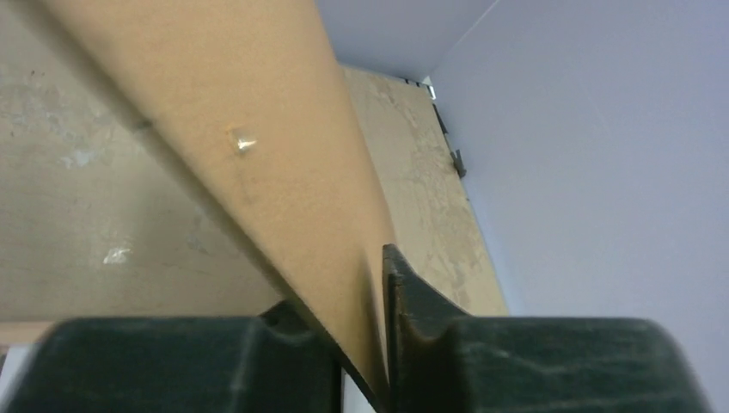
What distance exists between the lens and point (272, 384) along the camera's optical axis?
41 millimetres

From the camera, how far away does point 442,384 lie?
0.134ft

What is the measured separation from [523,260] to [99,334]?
0.637 m

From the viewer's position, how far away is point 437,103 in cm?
77.9

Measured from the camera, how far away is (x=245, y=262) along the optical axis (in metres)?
0.407

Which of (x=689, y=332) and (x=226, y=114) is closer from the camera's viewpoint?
(x=226, y=114)

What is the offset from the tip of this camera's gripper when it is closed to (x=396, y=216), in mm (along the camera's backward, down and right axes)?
(-407, -10, 39)

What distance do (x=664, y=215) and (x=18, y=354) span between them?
66.0cm

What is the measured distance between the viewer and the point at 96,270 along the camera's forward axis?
0.332 meters

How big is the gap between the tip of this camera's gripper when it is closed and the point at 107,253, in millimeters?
311

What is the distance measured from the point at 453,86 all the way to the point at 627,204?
15.42 inches

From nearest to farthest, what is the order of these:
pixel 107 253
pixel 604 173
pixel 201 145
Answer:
pixel 201 145 → pixel 107 253 → pixel 604 173

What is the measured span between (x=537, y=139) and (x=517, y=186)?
0.081 meters

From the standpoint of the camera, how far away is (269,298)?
403 millimetres

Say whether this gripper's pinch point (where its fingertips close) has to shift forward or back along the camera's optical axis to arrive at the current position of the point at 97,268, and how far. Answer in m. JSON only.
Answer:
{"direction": "forward", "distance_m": 0.183}

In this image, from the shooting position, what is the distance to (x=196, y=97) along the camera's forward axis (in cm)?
7.5

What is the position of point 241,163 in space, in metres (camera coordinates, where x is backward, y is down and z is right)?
(-0.082, -0.011, -0.029)

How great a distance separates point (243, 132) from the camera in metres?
0.088

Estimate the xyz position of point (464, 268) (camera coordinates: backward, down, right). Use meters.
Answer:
(-0.586, 0.088, 0.146)

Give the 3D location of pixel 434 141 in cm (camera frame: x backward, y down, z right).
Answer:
(-69.3, -13.2, 11.7)

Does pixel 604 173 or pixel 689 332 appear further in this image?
pixel 604 173

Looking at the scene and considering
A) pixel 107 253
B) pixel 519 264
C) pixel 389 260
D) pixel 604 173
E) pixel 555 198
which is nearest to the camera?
pixel 389 260

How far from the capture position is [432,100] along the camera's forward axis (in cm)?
78.2

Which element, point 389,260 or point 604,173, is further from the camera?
point 604,173

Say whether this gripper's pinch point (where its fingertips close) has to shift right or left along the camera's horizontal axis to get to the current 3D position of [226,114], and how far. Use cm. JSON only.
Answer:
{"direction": "left", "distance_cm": 3.1}

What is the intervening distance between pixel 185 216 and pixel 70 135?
0.439ft

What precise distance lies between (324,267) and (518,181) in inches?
22.93
